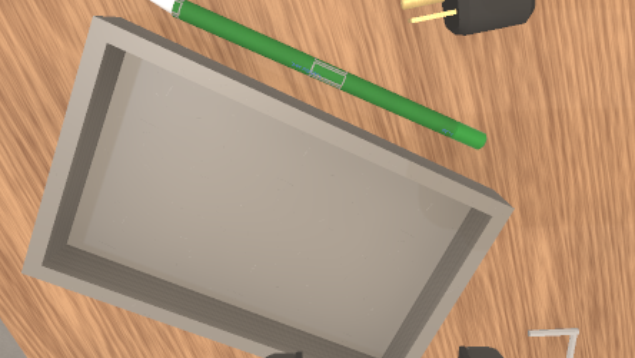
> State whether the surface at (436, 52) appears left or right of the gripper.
Pretty sure it's right.
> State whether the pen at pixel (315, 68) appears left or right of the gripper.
Pretty sure it's left.
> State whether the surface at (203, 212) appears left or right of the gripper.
Pretty sure it's left.
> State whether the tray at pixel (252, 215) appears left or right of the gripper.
Pretty sure it's left.
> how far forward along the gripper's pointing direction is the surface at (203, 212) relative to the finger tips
11.0 cm forward.
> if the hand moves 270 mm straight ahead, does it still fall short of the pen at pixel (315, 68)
No.
